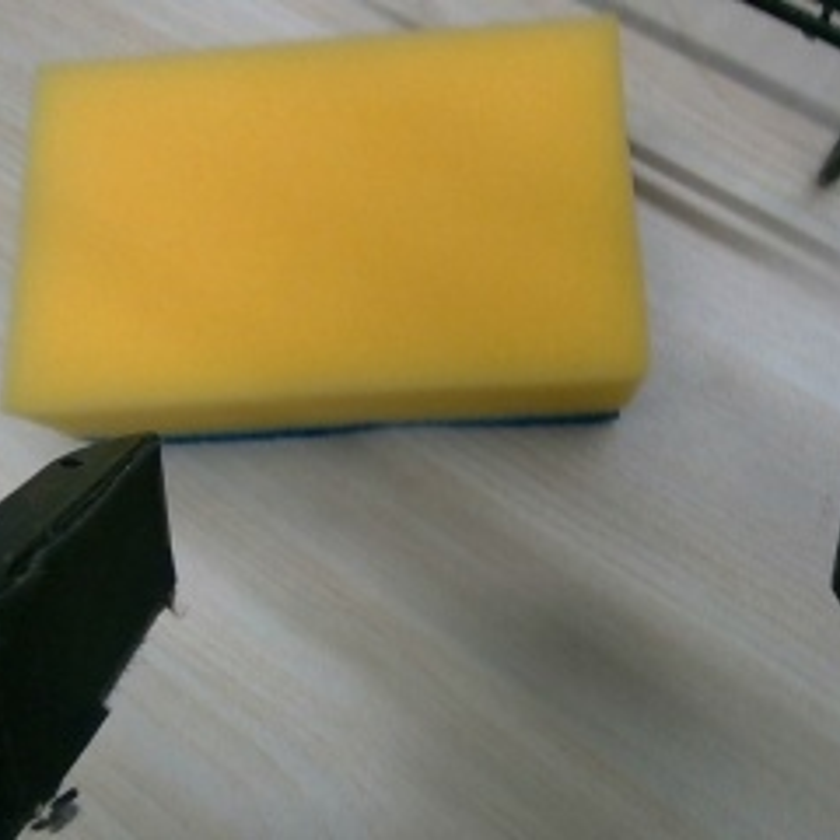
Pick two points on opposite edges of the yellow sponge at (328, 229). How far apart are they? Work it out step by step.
Actual span ~ 10.7 cm
Opposite edges: (21, 245), (630, 215)
Span in pixels = sqrt((630 - 21)**2 + (245 - 215)**2) = 610 px
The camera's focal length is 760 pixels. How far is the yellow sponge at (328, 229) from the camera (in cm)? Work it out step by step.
Depth = focal length * actual span / span in pixels = 760 * 10.7 / 610 = 13.3 cm
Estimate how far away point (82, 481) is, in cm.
8.0
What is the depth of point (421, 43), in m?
0.138
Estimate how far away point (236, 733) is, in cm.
14.7
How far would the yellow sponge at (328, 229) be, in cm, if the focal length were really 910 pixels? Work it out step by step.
Depth = focal length * actual span / span in pixels = 910 * 10.7 / 610 = 16.0 cm
